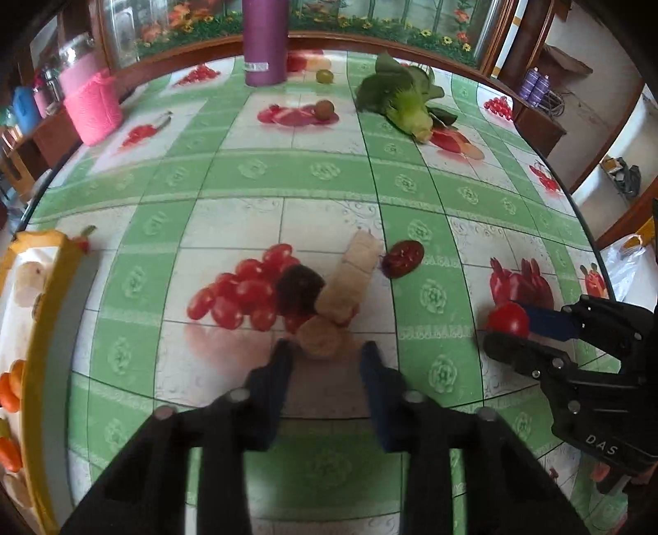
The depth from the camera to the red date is 14.2 centimetres.
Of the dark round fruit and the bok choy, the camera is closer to the dark round fruit.
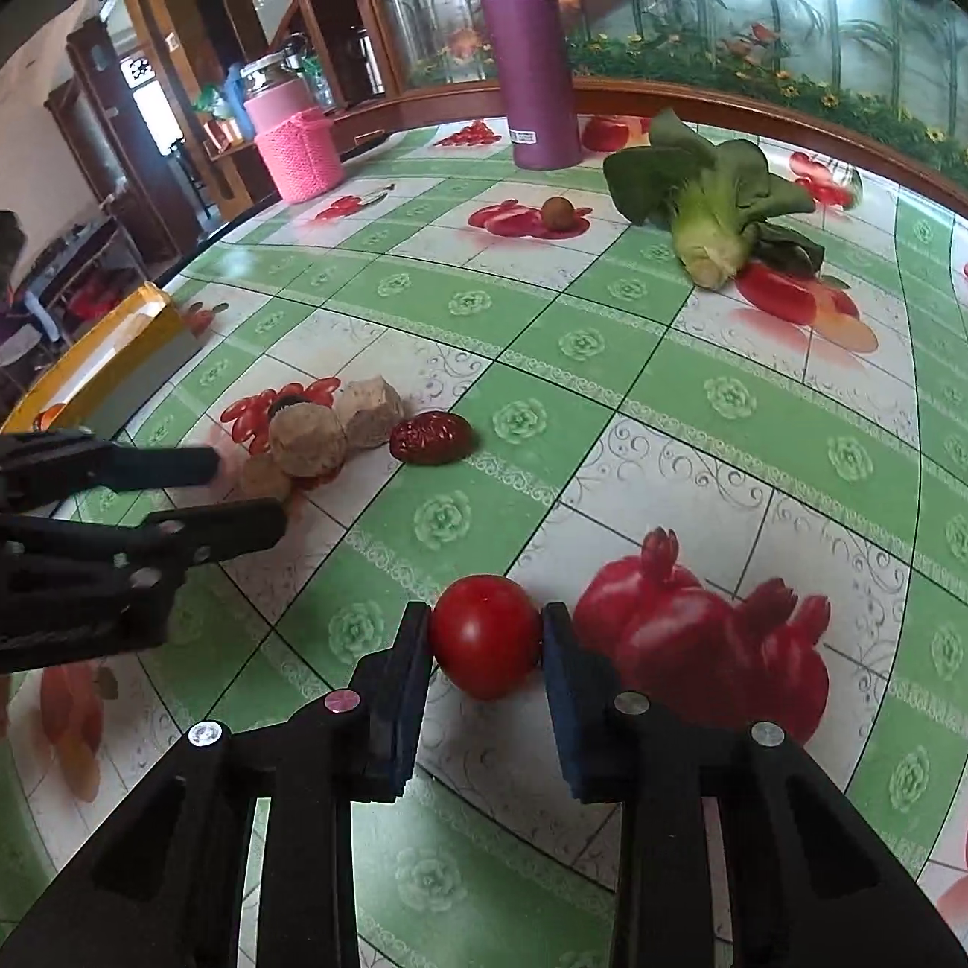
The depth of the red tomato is 10.5 centimetres.
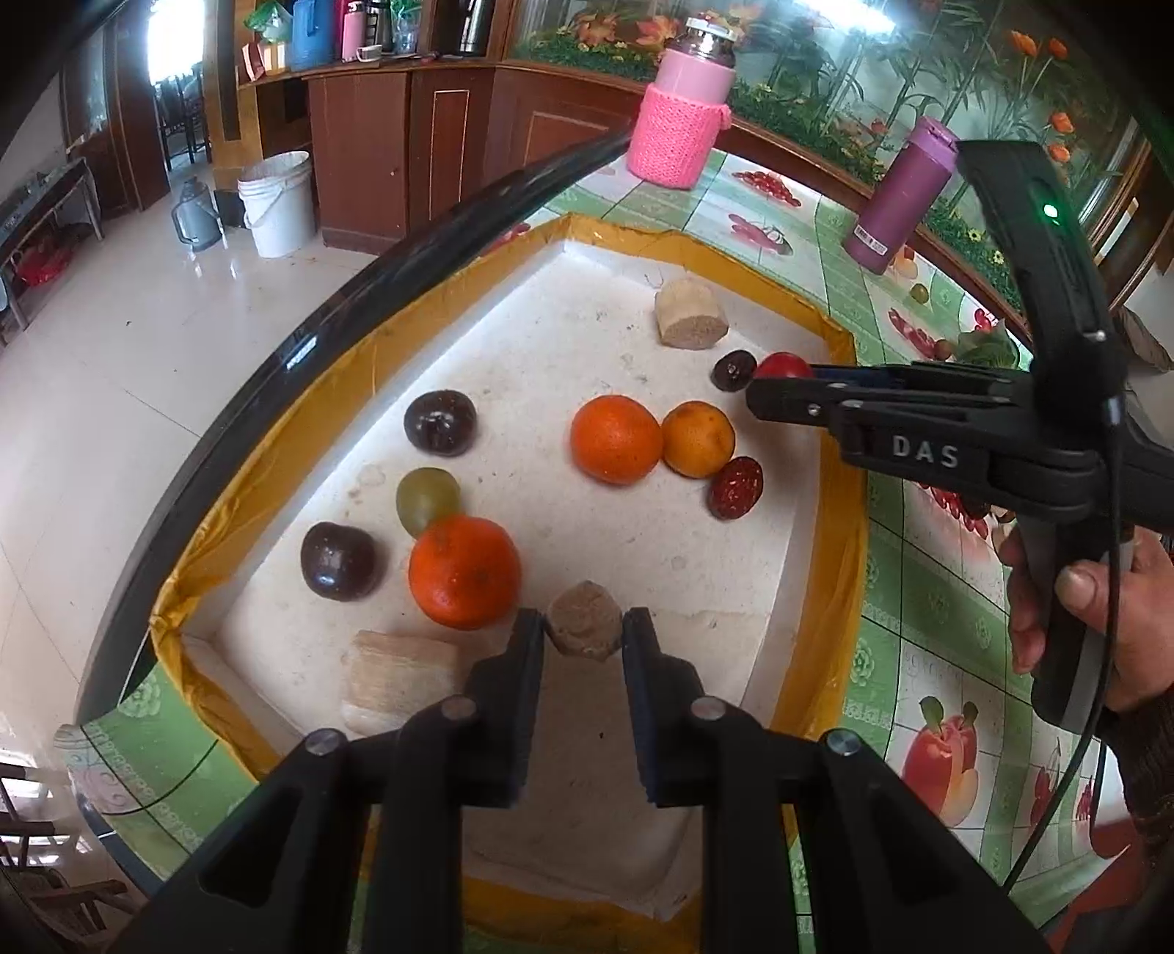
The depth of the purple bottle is 30.8 centimetres.
